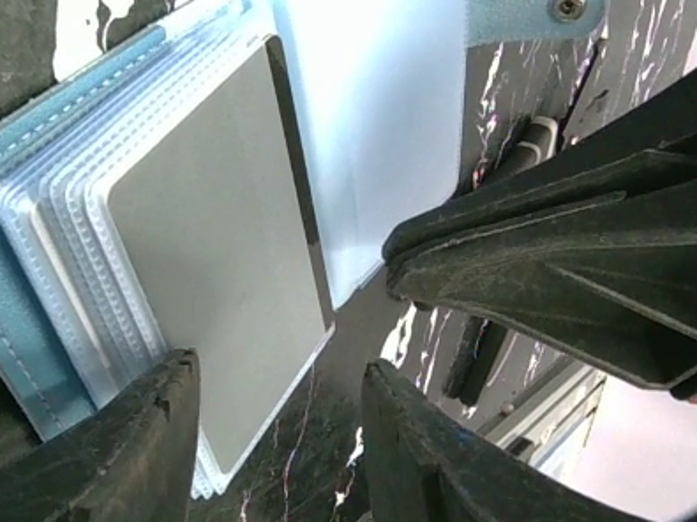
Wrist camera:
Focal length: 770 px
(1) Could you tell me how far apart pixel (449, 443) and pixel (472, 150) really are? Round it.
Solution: Approx. 20 centimetres.
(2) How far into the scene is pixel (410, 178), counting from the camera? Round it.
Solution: Approx. 22 centimetres.
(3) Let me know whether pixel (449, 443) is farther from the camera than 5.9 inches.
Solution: No.
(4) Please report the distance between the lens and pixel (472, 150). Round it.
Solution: Approx. 28 centimetres.
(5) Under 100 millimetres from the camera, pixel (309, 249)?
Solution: No.
